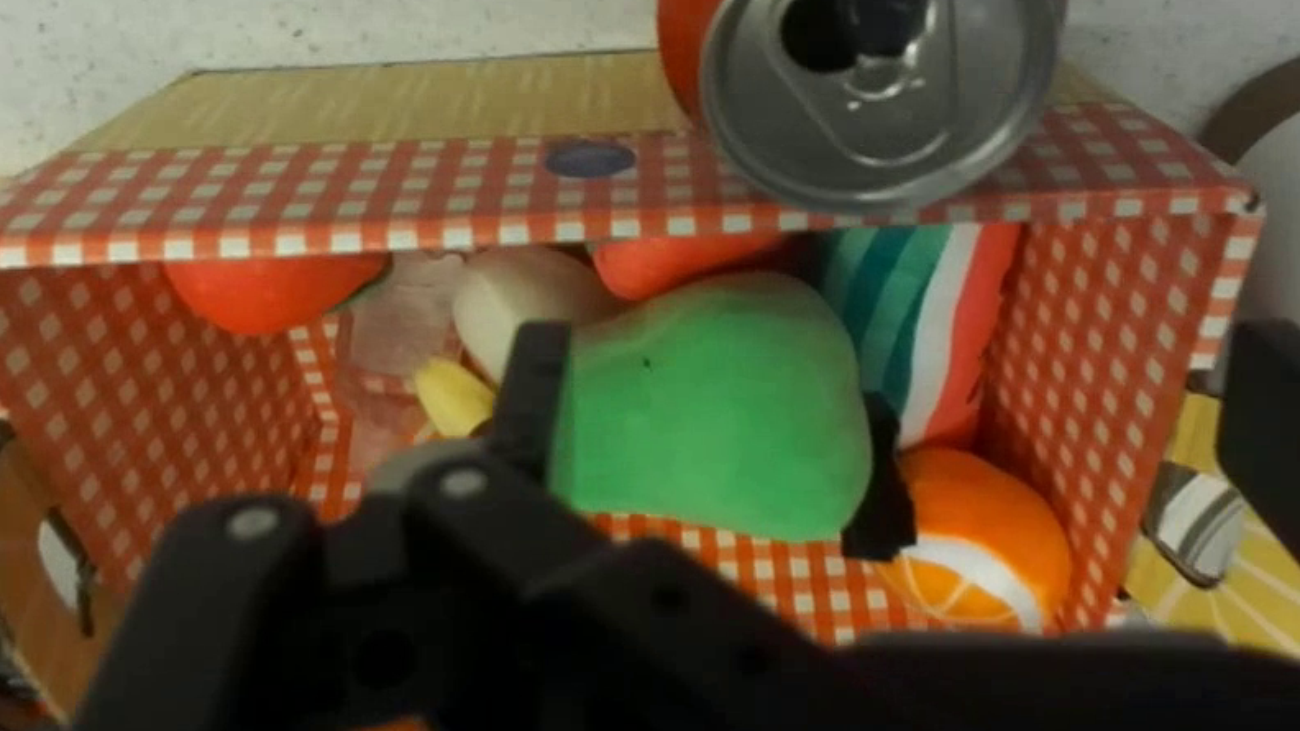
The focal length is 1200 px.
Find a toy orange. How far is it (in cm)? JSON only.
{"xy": [988, 528], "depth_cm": 31.3}
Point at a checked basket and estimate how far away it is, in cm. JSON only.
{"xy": [340, 201], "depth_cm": 24.0}
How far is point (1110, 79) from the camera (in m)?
0.32
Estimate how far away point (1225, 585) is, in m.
0.28
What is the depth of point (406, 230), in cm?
23.1
